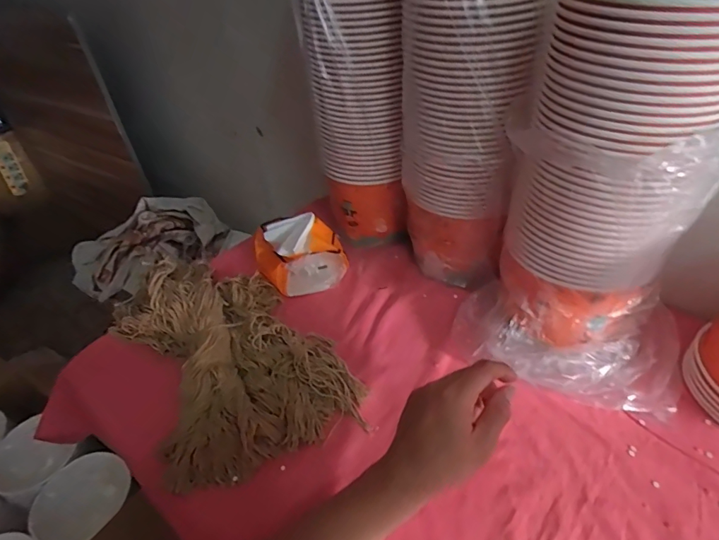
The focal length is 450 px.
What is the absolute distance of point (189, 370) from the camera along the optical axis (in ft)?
1.777

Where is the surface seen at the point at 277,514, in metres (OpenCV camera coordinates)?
(-0.086, 0.259, 0.476)

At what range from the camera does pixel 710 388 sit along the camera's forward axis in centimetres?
49.2

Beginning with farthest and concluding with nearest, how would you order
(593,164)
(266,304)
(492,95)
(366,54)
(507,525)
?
(266,304) → (366,54) → (492,95) → (507,525) → (593,164)

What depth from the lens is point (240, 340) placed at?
0.580 m

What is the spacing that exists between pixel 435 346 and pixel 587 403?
0.187 meters

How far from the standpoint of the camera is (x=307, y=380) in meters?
0.539

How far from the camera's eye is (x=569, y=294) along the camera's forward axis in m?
0.473

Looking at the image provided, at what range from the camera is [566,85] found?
1.305 feet

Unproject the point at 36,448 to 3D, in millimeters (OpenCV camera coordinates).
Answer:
(-628, 347, 875)

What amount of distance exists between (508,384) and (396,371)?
17.5 cm

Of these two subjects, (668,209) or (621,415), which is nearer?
(668,209)

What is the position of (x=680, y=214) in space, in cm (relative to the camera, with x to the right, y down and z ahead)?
(26.8, -4.6, 37.5)

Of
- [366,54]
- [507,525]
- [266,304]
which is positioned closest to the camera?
[507,525]

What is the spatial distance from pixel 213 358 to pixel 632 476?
471 millimetres

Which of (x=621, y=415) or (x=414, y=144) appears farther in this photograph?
(x=414, y=144)

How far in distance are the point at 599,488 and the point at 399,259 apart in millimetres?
402

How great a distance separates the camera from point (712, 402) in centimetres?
49.0

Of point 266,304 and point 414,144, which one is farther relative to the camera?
point 266,304

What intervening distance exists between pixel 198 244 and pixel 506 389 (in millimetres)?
961

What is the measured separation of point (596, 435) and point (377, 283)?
34.2 centimetres

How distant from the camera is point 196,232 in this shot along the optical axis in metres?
1.160

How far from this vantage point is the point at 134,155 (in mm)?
1520
